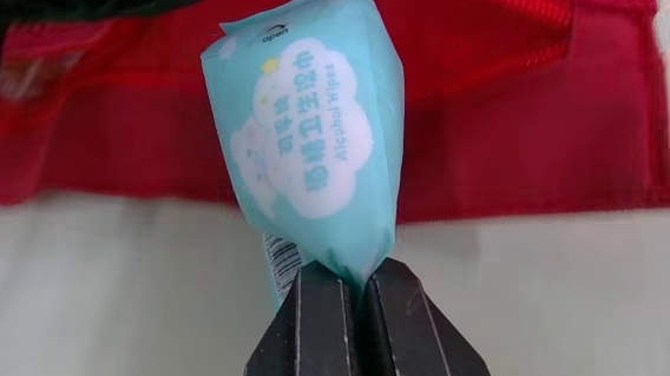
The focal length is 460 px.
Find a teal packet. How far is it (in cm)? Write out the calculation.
Location: (304, 77)
Endpoints: (228, 169), (404, 116)
Span in the image = √((404 - 228)² + (169 - 116)²) = 184 px
True span ≈ 3.9 cm
Depth = focal length × true span / span in the image = 460 × 3.9 / 184 = 9.8 cm
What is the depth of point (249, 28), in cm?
10.9
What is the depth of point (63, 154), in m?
0.171
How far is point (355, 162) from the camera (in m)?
0.084
